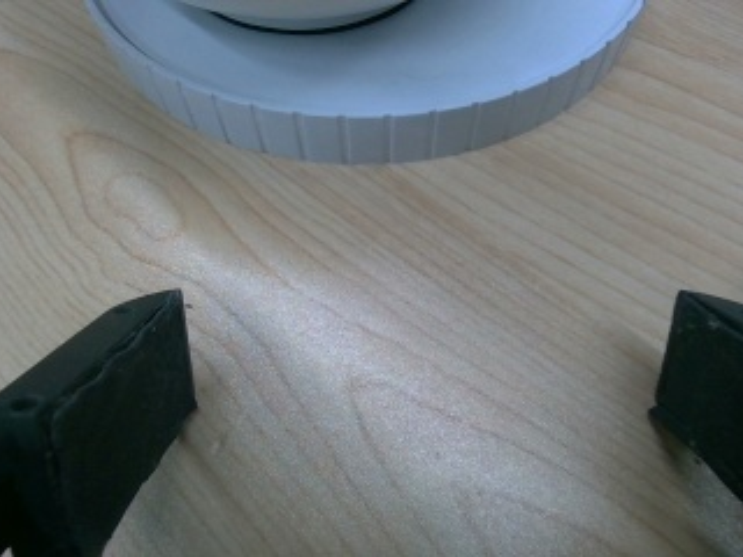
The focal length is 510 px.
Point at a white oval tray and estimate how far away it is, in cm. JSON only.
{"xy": [412, 87], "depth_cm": 11.8}
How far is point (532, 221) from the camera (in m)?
0.116
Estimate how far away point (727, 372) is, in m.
0.070
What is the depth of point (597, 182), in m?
0.121
